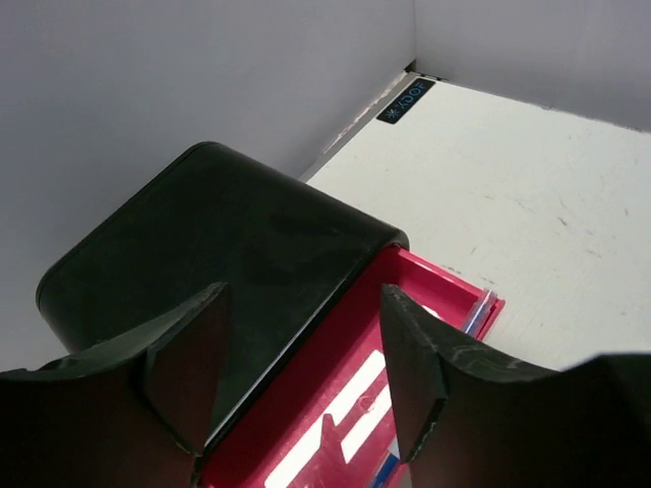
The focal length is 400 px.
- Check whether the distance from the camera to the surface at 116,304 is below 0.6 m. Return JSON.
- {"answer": true}
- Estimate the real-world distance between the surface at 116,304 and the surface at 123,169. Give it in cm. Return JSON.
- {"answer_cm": 18.4}
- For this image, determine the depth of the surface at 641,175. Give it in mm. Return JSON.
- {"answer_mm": 425}
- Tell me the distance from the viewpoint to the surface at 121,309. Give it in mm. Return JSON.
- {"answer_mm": 250}
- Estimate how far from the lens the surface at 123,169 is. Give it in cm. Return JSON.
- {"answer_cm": 38.5}
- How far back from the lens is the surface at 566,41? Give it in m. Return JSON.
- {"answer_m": 0.493}
